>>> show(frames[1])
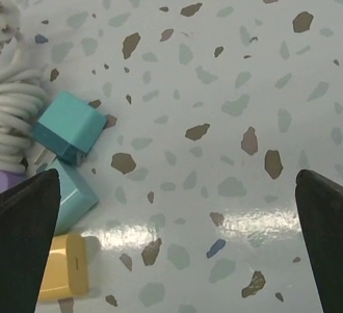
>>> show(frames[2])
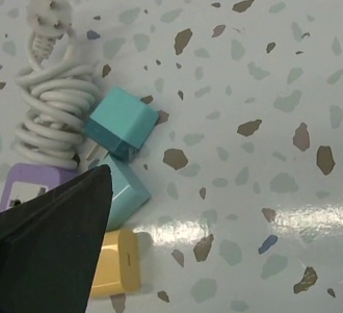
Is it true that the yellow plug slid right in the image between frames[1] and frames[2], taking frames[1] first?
Yes.
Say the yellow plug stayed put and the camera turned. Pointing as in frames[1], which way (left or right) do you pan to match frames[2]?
Left.
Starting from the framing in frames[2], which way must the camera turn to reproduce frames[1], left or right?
Right.
